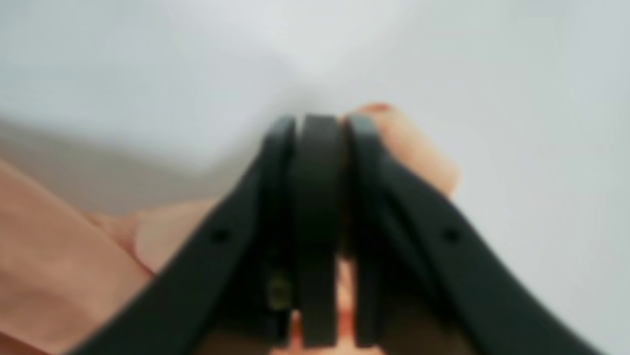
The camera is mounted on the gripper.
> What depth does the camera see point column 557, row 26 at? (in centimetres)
around 27.7 centimetres
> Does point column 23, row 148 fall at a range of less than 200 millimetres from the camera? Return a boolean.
false
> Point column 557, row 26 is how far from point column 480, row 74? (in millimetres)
around 48 millimetres
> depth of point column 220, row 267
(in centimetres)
around 7.7 centimetres
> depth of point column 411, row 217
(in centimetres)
around 8.7 centimetres
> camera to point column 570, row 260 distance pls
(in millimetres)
around 247 millimetres
